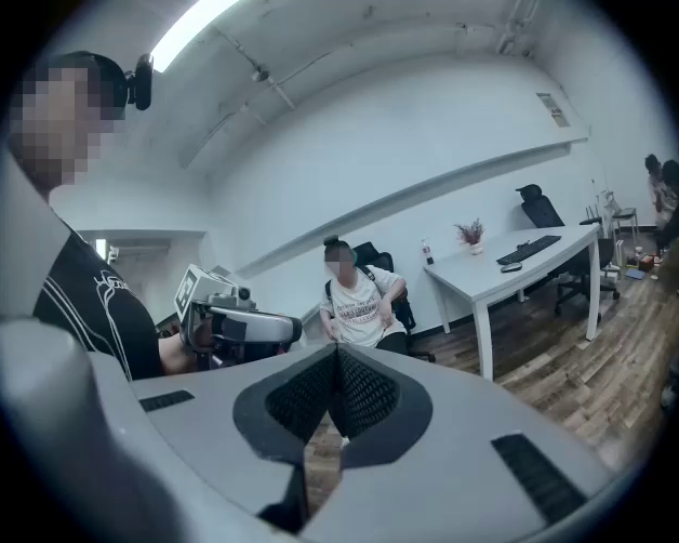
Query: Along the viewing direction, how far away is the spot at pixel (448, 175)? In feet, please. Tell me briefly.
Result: Maybe 4.1 feet.
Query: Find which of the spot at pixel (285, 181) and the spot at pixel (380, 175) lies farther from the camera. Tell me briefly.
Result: The spot at pixel (285, 181) is the more distant one.
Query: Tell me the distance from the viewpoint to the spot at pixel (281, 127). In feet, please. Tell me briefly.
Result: Close to 5.0 feet.
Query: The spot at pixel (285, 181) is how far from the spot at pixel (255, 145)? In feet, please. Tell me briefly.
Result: Somewhere around 2.7 feet.
